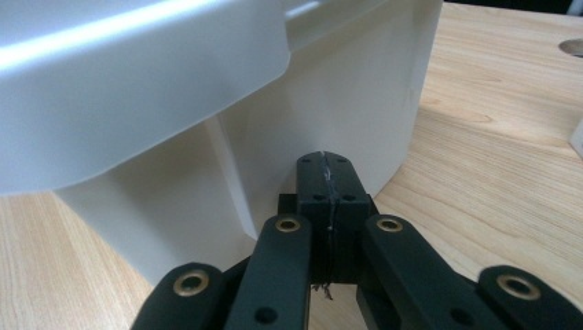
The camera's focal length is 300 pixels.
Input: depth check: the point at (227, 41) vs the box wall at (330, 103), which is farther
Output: box wall at (330, 103)
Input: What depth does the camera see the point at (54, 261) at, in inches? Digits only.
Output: 7.0
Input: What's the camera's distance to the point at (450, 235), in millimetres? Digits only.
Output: 161
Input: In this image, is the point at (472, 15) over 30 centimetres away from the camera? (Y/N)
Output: Y
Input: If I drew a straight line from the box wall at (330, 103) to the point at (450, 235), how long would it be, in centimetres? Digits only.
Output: 11.4
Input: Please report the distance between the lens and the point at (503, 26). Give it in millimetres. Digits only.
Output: 346
